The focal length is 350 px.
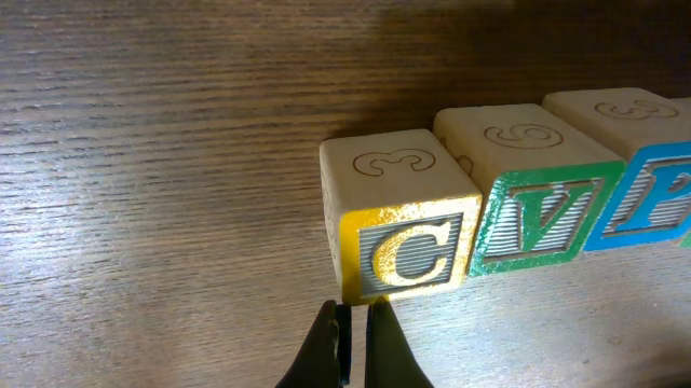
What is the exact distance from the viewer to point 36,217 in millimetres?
88

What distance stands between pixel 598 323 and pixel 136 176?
0.218 metres

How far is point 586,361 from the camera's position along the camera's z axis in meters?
0.206

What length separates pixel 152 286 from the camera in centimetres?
10.9

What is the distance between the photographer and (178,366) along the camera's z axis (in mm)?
137

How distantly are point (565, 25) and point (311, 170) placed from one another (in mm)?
72

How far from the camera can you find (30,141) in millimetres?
78

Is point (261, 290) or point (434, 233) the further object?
point (261, 290)

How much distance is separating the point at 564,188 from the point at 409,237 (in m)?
0.034

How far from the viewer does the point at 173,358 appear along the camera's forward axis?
13.3 centimetres

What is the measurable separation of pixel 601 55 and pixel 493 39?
1.27 inches

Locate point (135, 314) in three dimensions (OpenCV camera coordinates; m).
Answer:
(-0.070, 0.040, 0.115)

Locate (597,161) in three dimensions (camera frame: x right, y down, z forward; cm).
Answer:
(5.1, -0.7, 7.0)

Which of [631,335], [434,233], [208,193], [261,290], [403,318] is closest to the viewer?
[434,233]

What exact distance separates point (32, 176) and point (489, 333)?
0.179 meters

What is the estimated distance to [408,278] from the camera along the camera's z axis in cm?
8.0

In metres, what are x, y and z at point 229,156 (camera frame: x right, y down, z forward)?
(-0.029, -0.010, 0.088)

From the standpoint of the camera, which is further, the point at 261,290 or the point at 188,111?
the point at 261,290

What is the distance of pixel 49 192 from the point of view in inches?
3.35

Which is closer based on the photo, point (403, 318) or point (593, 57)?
point (593, 57)

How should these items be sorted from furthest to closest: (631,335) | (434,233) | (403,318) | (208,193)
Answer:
(631,335)
(403,318)
(208,193)
(434,233)

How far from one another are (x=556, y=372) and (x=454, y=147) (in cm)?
19.8

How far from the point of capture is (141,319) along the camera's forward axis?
0.117 meters
